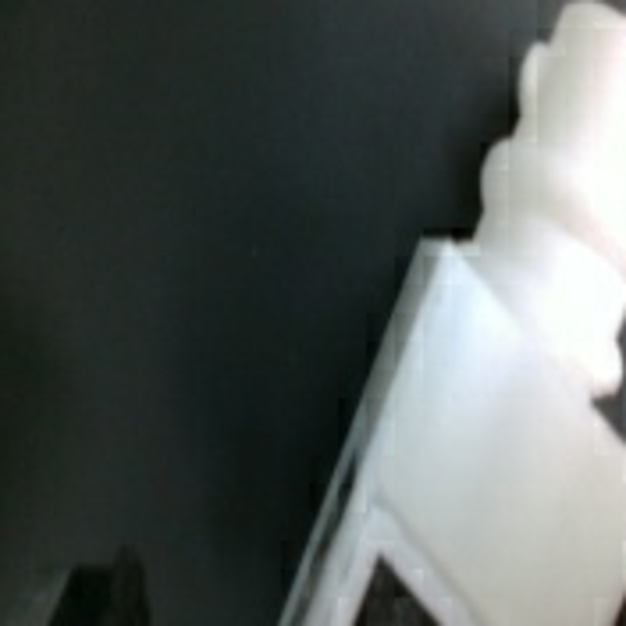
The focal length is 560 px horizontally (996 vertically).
Out of point column 538, row 236 and point column 311, row 200, which is closer in?
Answer:
Point column 538, row 236
Which sits closer to the camera, point column 8, row 37 or point column 581, row 425, in this frame?
Answer:
Point column 581, row 425
In this image, is point column 521, row 218 over 4 cm away from the camera? Reply YES or NO.
Answer:
YES
What distance is there between point column 506, row 592 and point column 581, row 425?
Answer:
Approx. 1.4 cm
Tell me the distance from the viewpoint to point column 30, row 58.
Answer:
Approx. 9.9 cm
how far away is point column 506, row 592 from the camera in this shot
Answer:
Approx. 6.5 cm
Give an estimate of the distance between point column 521, row 218 and point column 30, row 58.
Answer:
Approx. 8.2 cm
Can you measure point column 8, row 37 to point column 538, row 236?
Answer:
Approx. 8.8 cm
